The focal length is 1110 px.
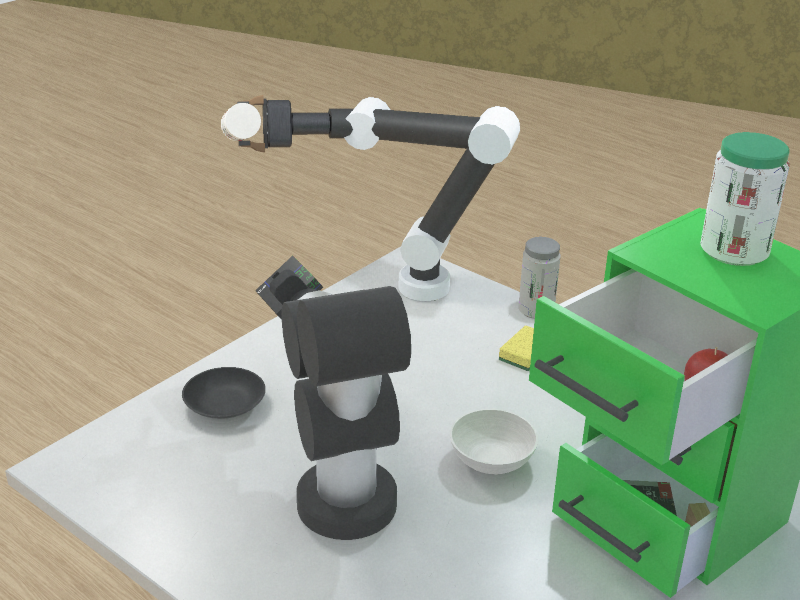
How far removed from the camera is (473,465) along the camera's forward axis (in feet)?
5.27

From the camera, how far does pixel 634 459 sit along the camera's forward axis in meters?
1.64

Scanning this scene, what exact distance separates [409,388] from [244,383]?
0.27 m

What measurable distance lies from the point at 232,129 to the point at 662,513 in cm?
97.3

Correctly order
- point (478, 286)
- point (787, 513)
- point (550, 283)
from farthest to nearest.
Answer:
1. point (478, 286)
2. point (550, 283)
3. point (787, 513)

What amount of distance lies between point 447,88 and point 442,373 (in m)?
3.43

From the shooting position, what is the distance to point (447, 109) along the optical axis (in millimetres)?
4890

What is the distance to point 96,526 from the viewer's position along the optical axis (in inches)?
60.32

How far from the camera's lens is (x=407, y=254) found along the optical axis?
2003 mm

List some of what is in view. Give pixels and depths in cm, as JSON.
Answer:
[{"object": "bowl", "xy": [493, 440], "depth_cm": 169.6}, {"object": "bottle", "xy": [240, 122], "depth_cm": 190.0}]

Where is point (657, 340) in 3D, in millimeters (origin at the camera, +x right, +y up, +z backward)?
(335, -53, -1450)

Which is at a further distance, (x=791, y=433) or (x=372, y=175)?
(x=372, y=175)

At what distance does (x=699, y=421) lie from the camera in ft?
4.15

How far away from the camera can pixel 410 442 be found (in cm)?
169.8

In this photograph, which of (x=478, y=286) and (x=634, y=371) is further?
(x=478, y=286)

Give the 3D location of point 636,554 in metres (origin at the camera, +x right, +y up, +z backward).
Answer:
(0.298, -0.320, -1.401)

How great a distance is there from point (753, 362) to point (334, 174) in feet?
10.36

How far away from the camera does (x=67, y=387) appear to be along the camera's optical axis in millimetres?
3122
